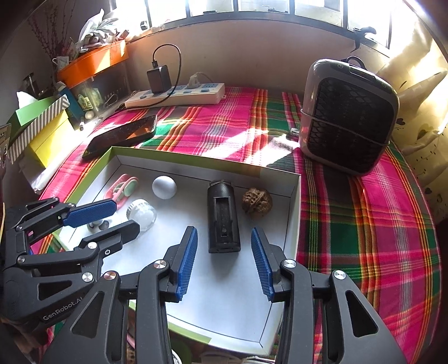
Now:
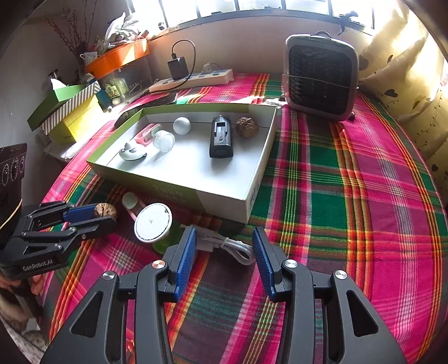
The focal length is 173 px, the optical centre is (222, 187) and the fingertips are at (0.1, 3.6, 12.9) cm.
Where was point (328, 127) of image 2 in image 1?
[348, 187]
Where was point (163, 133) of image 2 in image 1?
[141, 207]
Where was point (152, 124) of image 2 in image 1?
[125, 175]
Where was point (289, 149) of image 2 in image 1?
[308, 232]
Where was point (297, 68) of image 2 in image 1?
[325, 109]
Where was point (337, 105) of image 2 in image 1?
[363, 161]
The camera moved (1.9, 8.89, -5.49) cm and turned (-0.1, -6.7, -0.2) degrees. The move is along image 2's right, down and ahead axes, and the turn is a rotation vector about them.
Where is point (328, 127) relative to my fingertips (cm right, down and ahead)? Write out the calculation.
Match in image 1: (348, 187)
Lens distortion: too large to triangulate
Estimated depth ≈ 20.9 cm
Right of the camera ≈ 15.5 cm
Down from the camera ≈ -8.9 cm
From the fingertips = (right, down, depth) − fingertips = (15.5, -8.9, 20.9) − (0.1, 3.6, 12.9) = (15.4, -12.5, 8.0) cm
If I closed now, would that point be between the fingertips? no
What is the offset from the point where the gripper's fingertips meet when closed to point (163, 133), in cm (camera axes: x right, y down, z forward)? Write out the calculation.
Match in image 1: (141, 207)
Lens distortion: too large to triangulate
Estimated depth ≈ 20.7 cm
Right of the camera ≈ -7.7 cm
Down from the camera ≈ -7.0 cm
From the fingertips = (right, down, depth) − fingertips = (-7.7, -7.0, 20.7) − (0.1, 3.6, 12.9) = (-7.8, -10.6, 7.8) cm
If I closed now, would that point be between the fingertips? no
